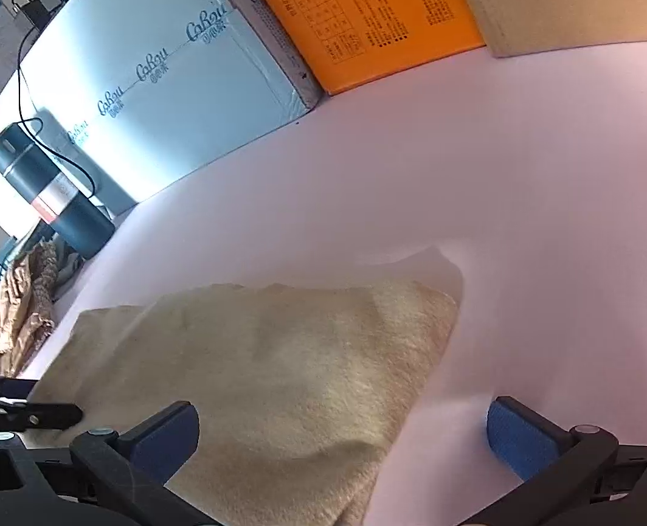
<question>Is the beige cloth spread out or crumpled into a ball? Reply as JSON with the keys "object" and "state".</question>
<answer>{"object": "beige cloth", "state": "spread out"}</answer>
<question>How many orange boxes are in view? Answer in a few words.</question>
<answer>Just one</answer>
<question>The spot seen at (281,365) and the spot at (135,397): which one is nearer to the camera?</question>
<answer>the spot seen at (281,365)</answer>
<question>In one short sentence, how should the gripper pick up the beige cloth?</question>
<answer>Pinch a raised fold or edge of the cloth gently between the fingers and lift it slowly.</answer>
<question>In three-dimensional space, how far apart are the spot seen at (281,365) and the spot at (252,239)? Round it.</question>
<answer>approx. 14 centimetres</answer>
